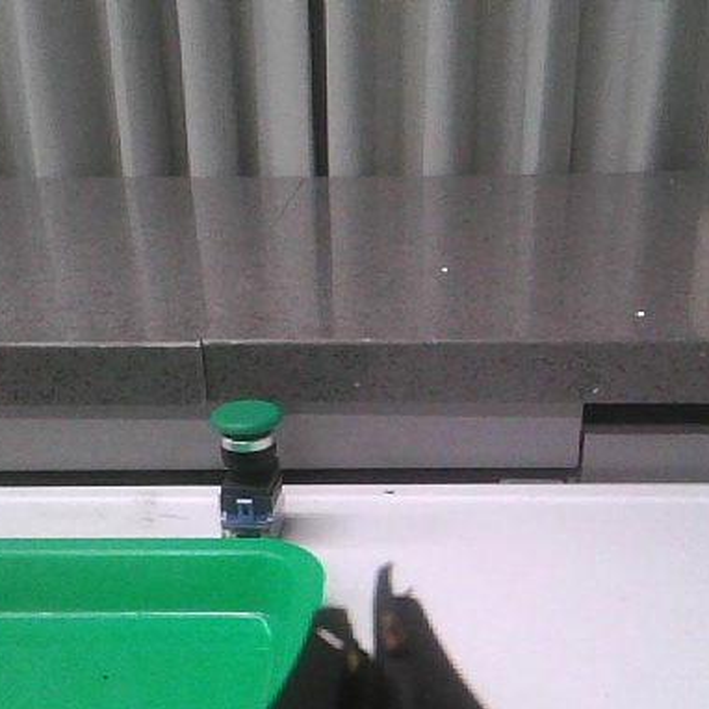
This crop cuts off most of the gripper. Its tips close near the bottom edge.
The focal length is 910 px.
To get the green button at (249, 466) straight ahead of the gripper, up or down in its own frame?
Shift down.
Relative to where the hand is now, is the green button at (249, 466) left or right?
The answer is left.
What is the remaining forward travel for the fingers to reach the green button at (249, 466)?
0.340 m along the approach axis.
